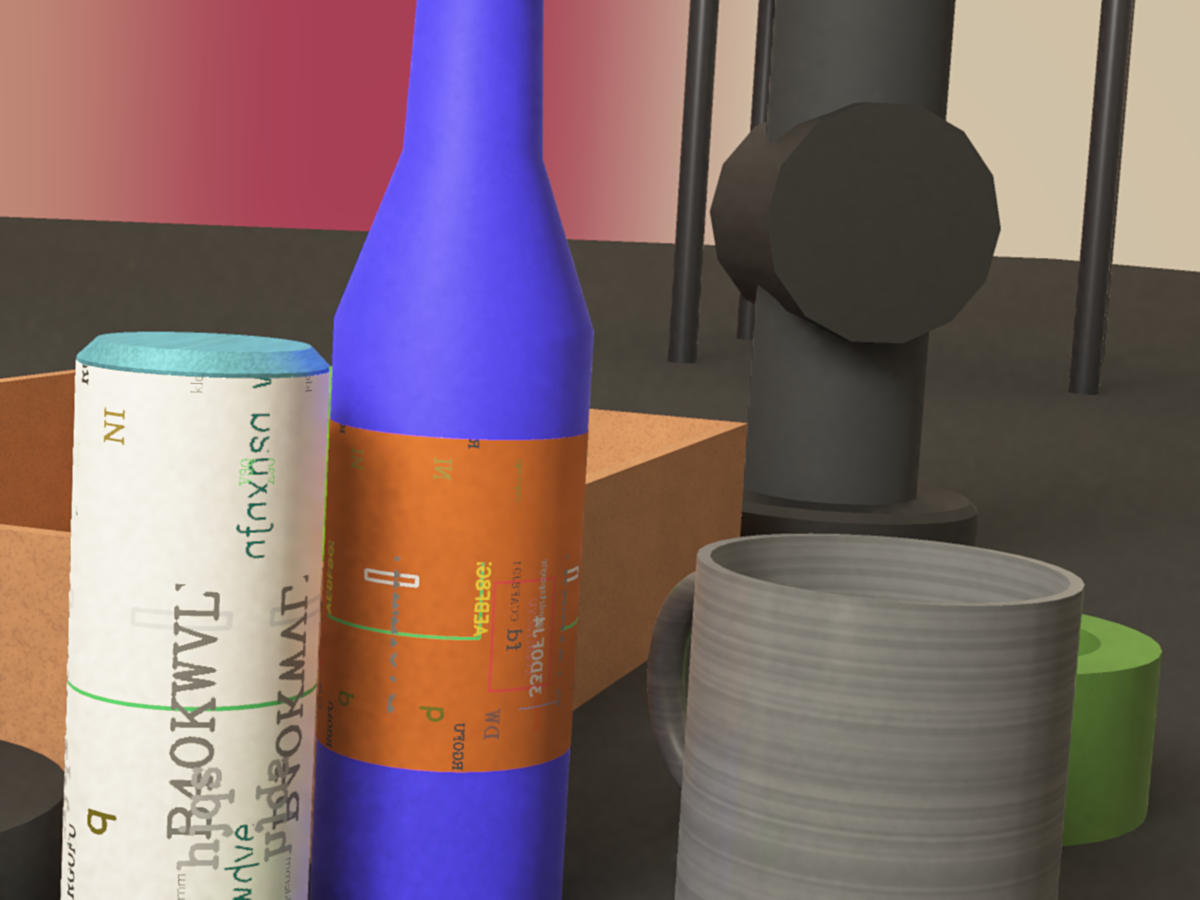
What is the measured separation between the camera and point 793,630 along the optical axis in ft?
1.53

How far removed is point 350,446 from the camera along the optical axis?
1.601 ft

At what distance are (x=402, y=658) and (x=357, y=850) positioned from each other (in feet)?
0.15

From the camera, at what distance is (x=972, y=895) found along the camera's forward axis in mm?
469

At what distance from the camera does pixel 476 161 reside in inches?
19.02

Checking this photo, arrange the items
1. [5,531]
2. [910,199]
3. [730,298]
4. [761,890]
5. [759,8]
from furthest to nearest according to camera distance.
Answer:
[730,298] > [759,8] > [910,199] > [5,531] > [761,890]

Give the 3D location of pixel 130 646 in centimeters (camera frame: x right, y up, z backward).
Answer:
(-9.6, -4.0, -44.6)

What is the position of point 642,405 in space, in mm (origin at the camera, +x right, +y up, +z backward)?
(33, 34, -1683)

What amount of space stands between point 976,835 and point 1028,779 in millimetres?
18

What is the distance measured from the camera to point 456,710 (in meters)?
0.48

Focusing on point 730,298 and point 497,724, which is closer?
point 497,724

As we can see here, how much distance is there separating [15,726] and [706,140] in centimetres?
156.9

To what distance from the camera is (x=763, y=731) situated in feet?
1.55

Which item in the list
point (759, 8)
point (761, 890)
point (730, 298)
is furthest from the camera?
point (730, 298)

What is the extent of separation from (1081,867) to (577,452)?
0.19 meters

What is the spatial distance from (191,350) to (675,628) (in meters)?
0.17

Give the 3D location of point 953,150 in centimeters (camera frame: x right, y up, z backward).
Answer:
(15.3, 12.9, -94.2)

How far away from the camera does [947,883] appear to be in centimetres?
46.7

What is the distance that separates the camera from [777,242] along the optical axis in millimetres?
934

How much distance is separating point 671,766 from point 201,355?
18.2cm

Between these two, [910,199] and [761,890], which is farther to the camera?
[910,199]

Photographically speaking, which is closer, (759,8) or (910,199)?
(910,199)

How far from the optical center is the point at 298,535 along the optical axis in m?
0.46
